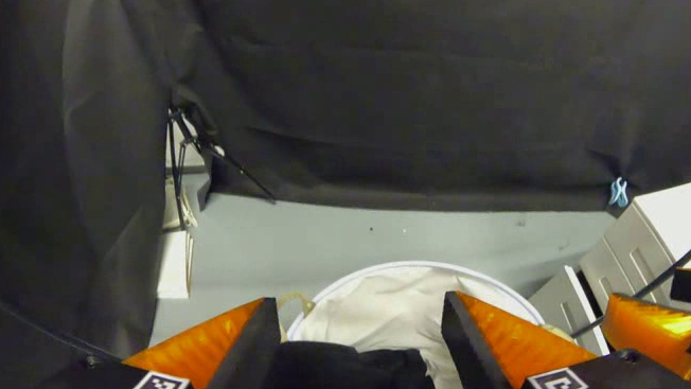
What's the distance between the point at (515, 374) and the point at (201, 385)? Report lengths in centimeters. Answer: 9.1 cm
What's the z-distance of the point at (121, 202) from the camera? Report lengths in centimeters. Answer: 71.1 cm
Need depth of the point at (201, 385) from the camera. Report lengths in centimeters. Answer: 7.8 cm
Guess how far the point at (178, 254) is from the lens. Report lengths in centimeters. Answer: 95.9 cm
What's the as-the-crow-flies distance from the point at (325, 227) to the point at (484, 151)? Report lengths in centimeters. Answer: 57.4 cm
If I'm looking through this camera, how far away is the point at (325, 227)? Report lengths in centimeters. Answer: 111.5 cm
